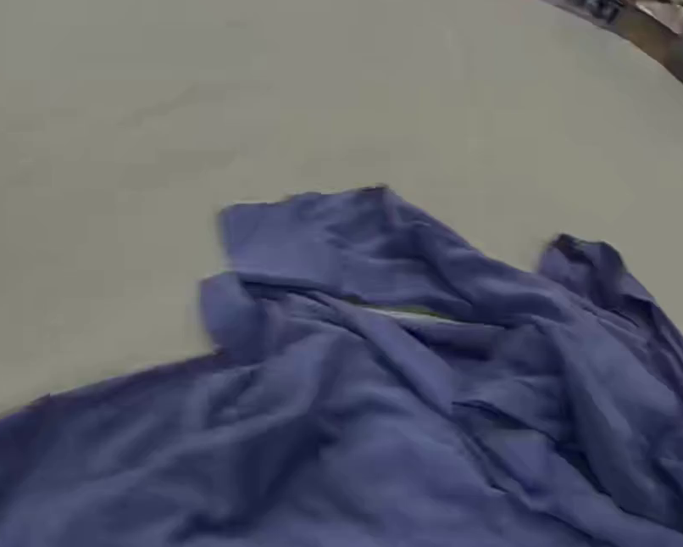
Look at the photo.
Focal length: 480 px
**Question:** From this vantage point, how far off is the shirt located at (354, 461)?
**Answer:** 20 centimetres.

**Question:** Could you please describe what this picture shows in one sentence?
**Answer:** A crumpled bluish-purple piece of clothing or fabric lies on a plain greyish-beige surface, with a bit of brown and dark background in the top right corner.

**Question:** Ranking the surface at (331, 412) and the surface at (605, 234) by distance from the camera, which comes out farther?
**Answer:** The surface at (605, 234).

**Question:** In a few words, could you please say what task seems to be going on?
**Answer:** Possibly folding or straightening a garment

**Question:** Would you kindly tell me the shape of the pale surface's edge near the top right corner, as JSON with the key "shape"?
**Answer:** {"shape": "curved"}

